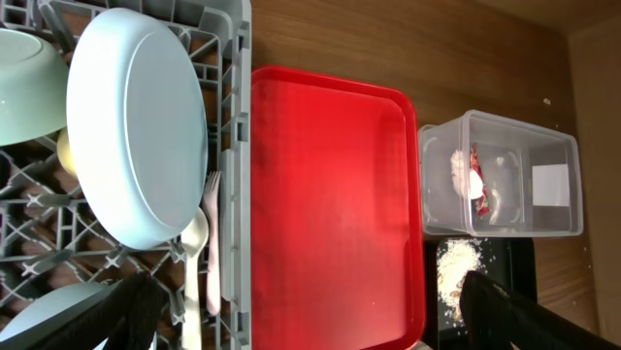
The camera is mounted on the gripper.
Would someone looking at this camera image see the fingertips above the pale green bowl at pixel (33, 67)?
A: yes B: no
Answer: B
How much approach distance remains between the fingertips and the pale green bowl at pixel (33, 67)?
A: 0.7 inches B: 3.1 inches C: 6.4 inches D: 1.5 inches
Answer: C
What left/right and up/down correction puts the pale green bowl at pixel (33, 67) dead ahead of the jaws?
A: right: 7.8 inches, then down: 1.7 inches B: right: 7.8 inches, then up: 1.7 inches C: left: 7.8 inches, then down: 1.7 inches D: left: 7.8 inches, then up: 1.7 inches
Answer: D
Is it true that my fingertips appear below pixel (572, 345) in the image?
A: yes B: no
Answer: B
